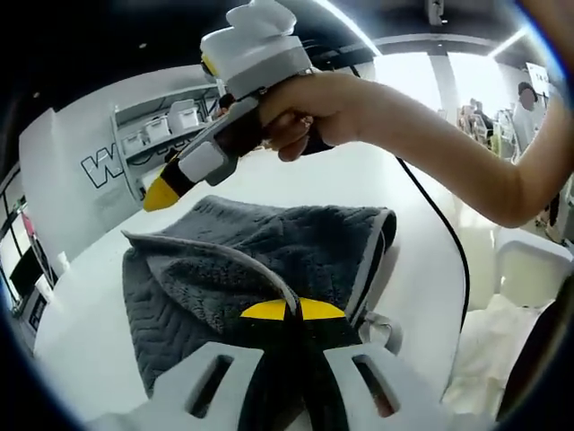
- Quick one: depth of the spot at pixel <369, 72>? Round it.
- Roughly 150 inches from the viewpoint.
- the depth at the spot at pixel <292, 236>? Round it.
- Close to 7 inches.
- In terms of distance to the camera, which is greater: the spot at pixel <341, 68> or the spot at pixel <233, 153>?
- The spot at pixel <341, 68> is more distant.
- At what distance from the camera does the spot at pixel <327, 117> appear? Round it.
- It's roughly 5 inches from the lens.
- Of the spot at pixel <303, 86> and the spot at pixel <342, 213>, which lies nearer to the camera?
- The spot at pixel <303, 86> is closer to the camera.
